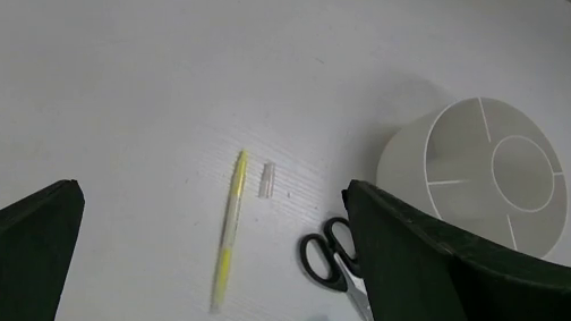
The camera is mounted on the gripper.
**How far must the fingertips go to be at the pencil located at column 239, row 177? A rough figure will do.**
26 centimetres

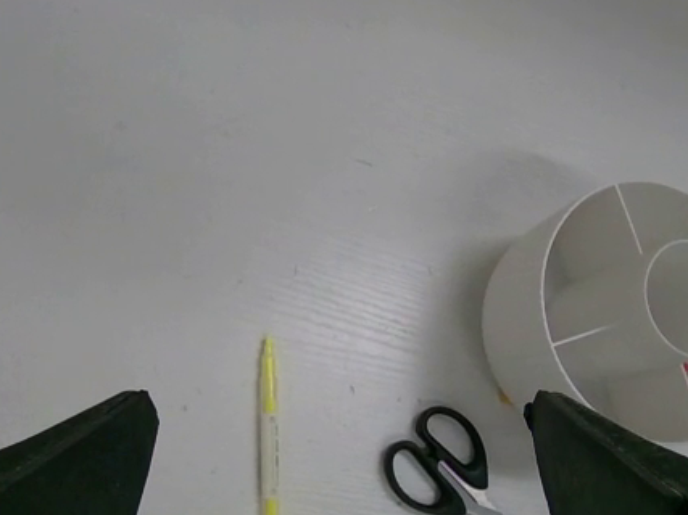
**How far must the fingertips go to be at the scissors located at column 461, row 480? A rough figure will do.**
26 centimetres

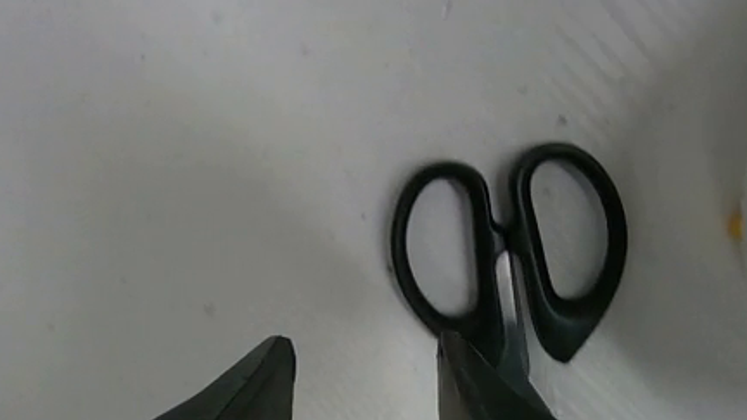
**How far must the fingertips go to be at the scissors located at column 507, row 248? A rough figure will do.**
6 centimetres

